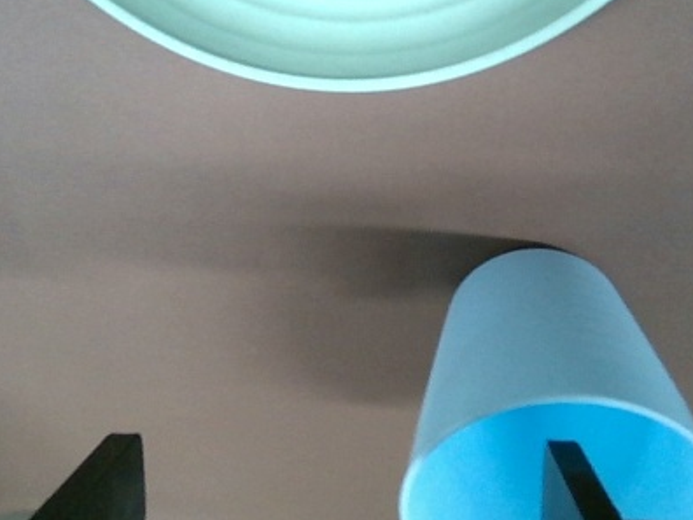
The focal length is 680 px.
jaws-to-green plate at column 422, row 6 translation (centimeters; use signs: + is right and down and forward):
[2.0, -11.7, 2.6]
